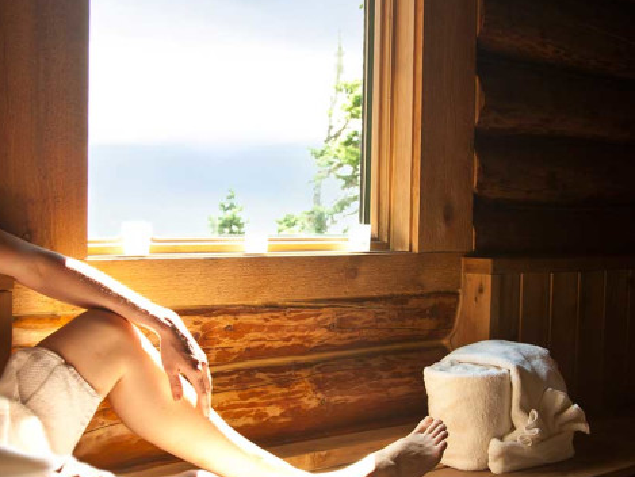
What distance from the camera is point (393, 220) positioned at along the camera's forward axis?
8.67ft

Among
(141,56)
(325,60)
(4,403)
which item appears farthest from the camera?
(325,60)

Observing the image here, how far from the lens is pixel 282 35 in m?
2.49

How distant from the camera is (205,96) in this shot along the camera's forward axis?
7.70ft

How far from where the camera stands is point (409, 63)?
2589 millimetres

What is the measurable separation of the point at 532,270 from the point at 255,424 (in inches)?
44.5

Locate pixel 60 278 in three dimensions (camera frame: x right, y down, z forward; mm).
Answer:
(-564, 88, 1735)

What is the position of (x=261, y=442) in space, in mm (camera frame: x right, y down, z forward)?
(-163, 597, 2303)

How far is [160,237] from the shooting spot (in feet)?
7.36

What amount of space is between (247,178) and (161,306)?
632mm

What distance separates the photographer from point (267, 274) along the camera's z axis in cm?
227

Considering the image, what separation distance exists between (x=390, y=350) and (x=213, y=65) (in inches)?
41.7

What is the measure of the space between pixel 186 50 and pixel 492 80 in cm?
107

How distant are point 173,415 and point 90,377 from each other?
0.71 feet

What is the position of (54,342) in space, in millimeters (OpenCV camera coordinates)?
(-557, 220, 1671)

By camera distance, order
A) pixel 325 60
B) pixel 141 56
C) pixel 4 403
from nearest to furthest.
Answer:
pixel 4 403
pixel 141 56
pixel 325 60

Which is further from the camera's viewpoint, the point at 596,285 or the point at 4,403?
the point at 596,285

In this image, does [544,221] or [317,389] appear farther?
[544,221]

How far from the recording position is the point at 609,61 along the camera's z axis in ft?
10.1

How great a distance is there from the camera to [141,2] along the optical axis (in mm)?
2196

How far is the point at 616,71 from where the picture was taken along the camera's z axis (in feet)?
10.3

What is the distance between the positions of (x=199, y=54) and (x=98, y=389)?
1.07m

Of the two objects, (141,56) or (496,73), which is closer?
(141,56)
